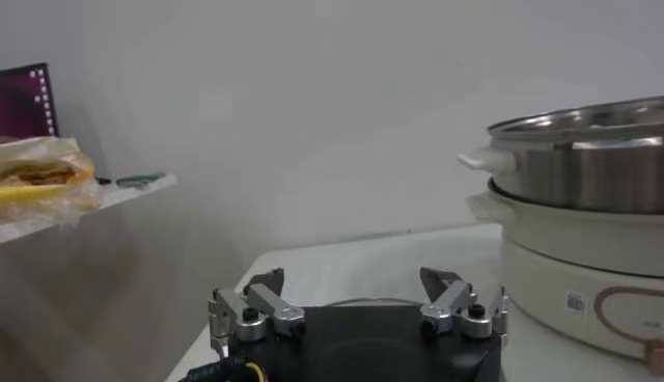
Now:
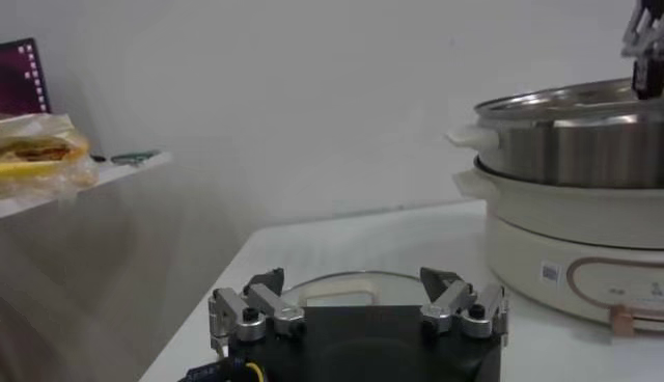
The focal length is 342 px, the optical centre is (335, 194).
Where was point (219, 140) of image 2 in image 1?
[225, 163]
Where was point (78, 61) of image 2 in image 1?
[87, 86]
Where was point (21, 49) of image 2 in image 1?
[32, 73]
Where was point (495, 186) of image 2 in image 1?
[511, 210]
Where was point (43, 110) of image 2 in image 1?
[50, 133]
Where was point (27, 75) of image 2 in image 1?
[37, 99]
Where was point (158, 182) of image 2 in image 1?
[162, 205]
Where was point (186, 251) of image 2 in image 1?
[189, 276]
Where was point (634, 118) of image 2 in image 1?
[658, 140]
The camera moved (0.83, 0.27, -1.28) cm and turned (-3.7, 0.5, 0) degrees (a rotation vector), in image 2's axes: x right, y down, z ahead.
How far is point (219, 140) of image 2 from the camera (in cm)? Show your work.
Same point in image 1: (225, 163)
Lens distortion: small
Without the rotation = (225, 163) rotated by (3.7, -0.5, 0) degrees = (221, 140)
Parallax in x = 221 - 219 = 2 px, too small to triangulate
Depth ≈ 75.3 cm
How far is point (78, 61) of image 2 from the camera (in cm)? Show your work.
Same point in image 1: (87, 86)
Lens distortion: small
Without the rotation = (87, 86) rotated by (3.7, -0.5, 0) degrees = (77, 60)
Parallax in x = 77 - 78 = -1 px, too small to triangulate
Depth ≈ 73.3 cm
